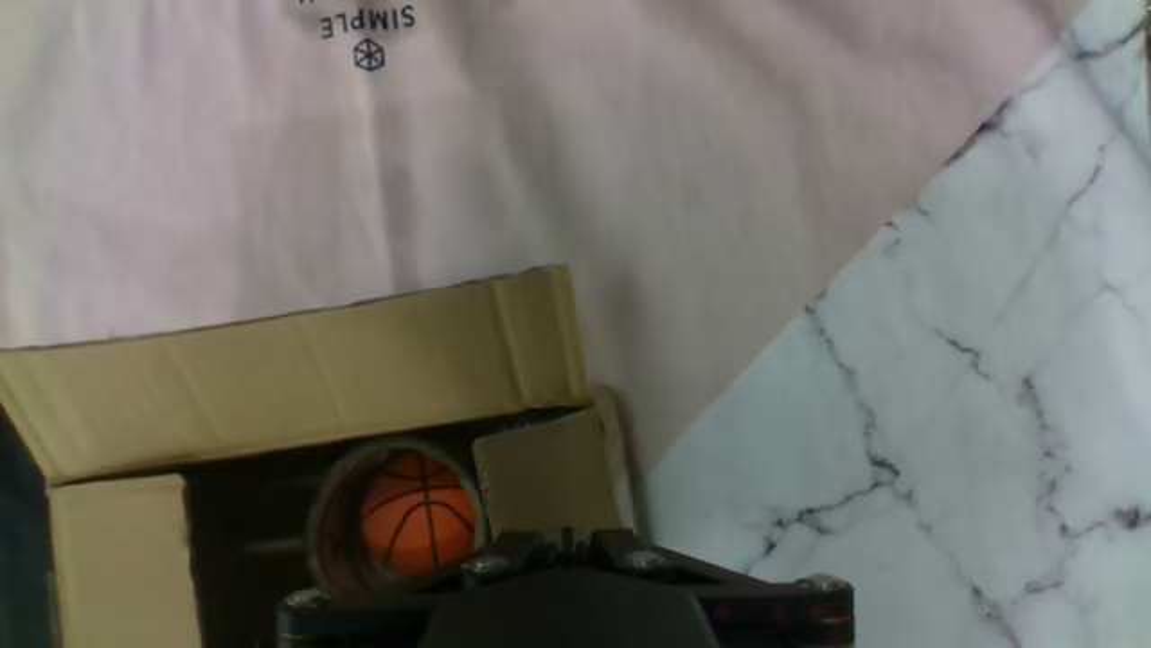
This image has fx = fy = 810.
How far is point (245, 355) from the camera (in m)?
0.27
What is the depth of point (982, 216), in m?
0.43
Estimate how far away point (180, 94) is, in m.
0.45
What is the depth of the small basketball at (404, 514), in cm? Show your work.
Actual size ≈ 5.4 cm
Endpoints: (362, 529), (466, 493)
Size in pixels = √((466 − 362)² + (529 − 493)²) = 110 px
Distance = focal length × actual size / size in pixels = 810 × 5.4 / 110 = 39.8 cm
